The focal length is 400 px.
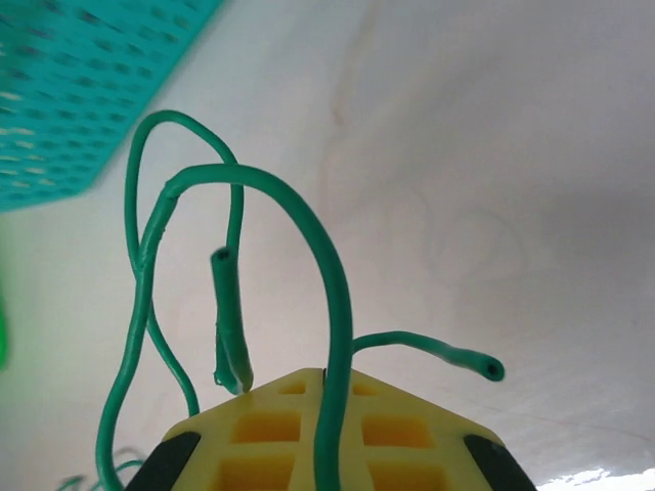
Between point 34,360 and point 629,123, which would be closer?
point 629,123

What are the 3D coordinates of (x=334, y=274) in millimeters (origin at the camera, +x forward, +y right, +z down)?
(61, 1, 4)

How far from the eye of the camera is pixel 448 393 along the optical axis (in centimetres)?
14.3

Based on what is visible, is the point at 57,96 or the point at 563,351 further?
the point at 57,96

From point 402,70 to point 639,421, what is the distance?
134 mm

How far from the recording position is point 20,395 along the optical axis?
12.97 inches

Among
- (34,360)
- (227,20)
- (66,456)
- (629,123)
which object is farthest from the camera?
(34,360)

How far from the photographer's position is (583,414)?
0.12m

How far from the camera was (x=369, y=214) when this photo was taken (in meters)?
0.16

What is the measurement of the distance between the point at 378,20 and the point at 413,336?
11.9 centimetres

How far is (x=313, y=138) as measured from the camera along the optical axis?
0.17 meters

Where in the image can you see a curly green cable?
[333, 287]

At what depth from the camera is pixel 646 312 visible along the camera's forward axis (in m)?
0.11

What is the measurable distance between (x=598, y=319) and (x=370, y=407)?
0.285 feet

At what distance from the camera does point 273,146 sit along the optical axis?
0.18m

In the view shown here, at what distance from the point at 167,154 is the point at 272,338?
11.6 cm

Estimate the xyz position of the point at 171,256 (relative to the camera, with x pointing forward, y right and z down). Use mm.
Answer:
(220, -85, 6)

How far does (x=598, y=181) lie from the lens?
0.384 ft
